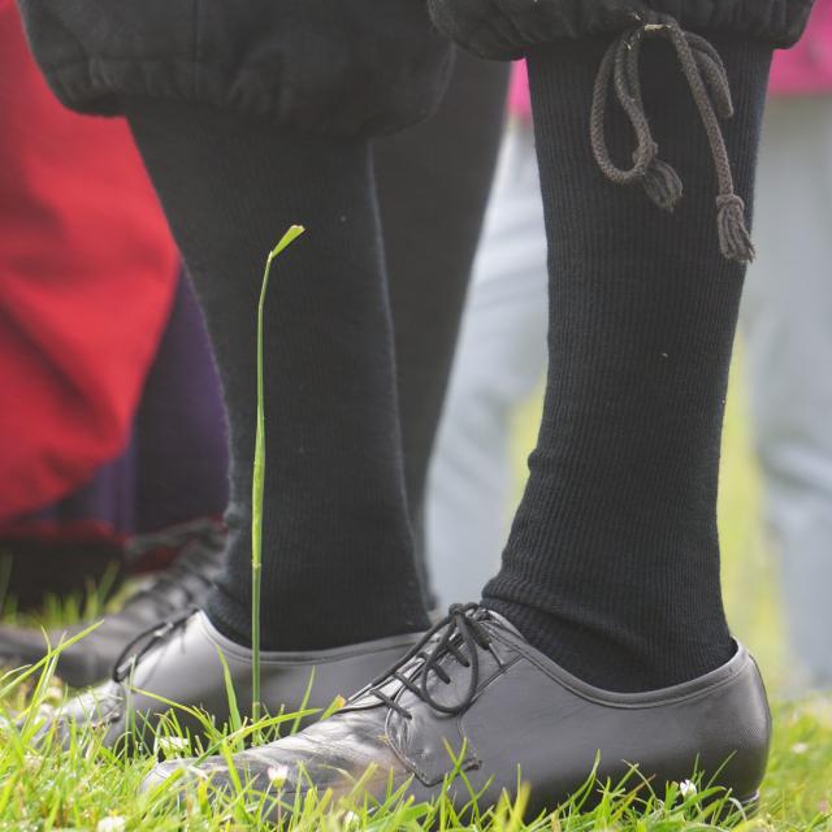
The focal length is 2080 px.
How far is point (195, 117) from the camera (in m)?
0.997
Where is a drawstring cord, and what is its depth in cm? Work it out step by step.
Location: (648, 150)
Opposite edges: (629, 30), (728, 259)
Span in the image = √((728 - 629)² + (259 - 30)²) = 249 px
Physical span ≈ 10.8 cm
Depth = focal length × physical span / span in the image = 2080 × 10.8 / 249 = 90.2 cm
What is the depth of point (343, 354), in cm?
104.2
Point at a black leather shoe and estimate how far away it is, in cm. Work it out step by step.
Location: (508, 729)
Opposite edges: (144, 781), (768, 714)
Span in the image = √((768 - 144)² + (781 - 714)²) = 628 px
Physical span ≈ 28.1 cm
Depth = focal length × physical span / span in the image = 2080 × 28.1 / 628 = 93.1 cm
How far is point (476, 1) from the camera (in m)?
0.892
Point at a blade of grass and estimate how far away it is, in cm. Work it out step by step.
Location: (259, 490)
Opposite edges: (255, 720), (294, 225)
Span in the image = √((294 - 255)² + (720 - 225)²) = 497 px
Physical span ≈ 20.7 cm
Depth = focal length × physical span / span in the image = 2080 × 20.7 / 497 = 86.6 cm
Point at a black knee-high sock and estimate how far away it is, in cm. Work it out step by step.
Location: (631, 385)
Opposite edges: (615, 687), (646, 47)
Span in the image = √((646 - 615)² + (687 - 47)²) = 641 px
Physical span ≈ 28.9 cm
Depth = focal length × physical span / span in the image = 2080 × 28.9 / 641 = 93.8 cm
